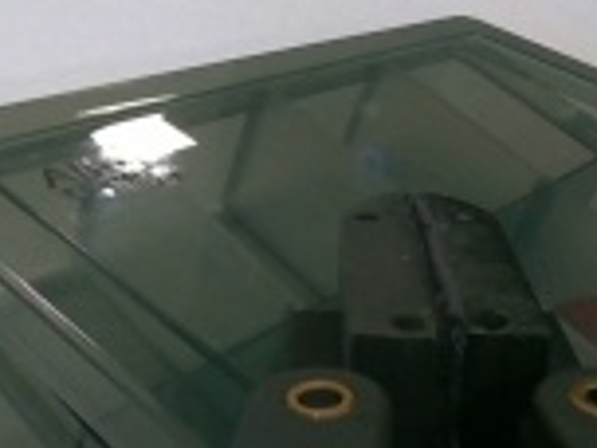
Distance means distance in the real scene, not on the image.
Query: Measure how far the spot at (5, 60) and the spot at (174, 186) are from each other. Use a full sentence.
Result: distance from the spot at (5, 60) to the spot at (174, 186) is roughly 12.1 cm
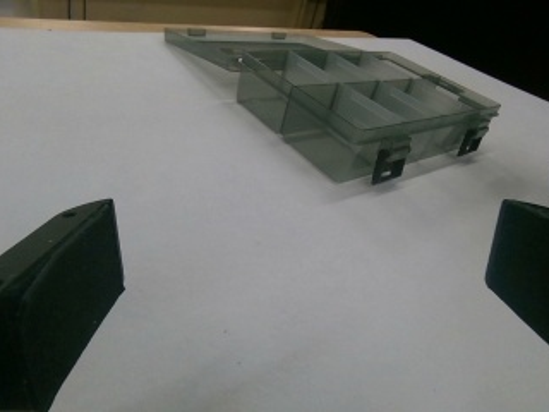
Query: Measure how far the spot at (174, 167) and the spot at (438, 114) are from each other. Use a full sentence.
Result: distance from the spot at (174, 167) to the spot at (438, 114) is roughly 19.2 cm
